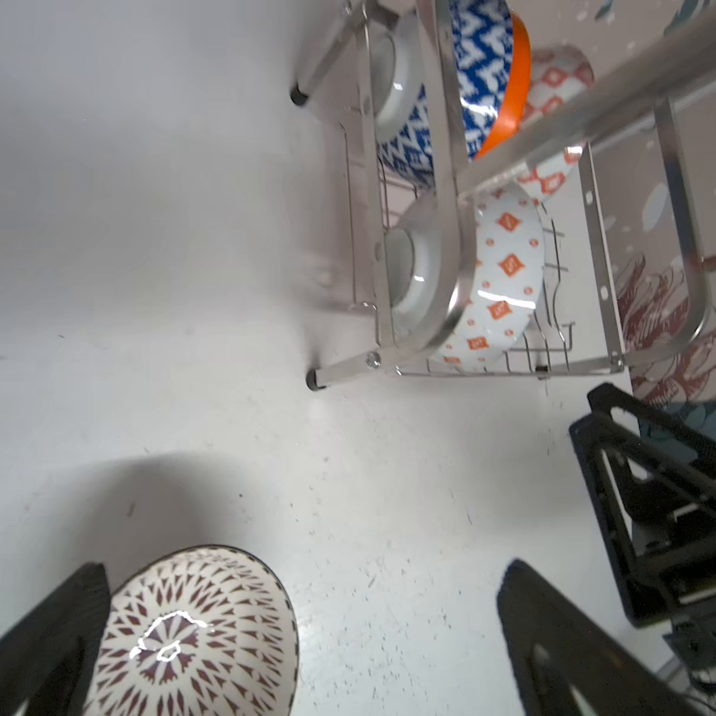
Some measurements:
Prompt: which way to nudge the arm for the blue patterned bowl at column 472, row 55, left or right
[A] left
[B] right
Response: [B] right

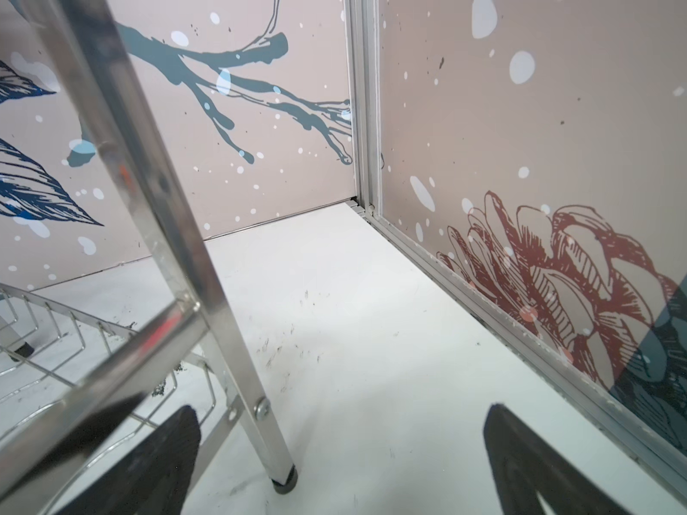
Prompt: which way to nudge the arm for the steel dish rack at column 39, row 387, left or right
[A] left
[B] right
Response: [A] left

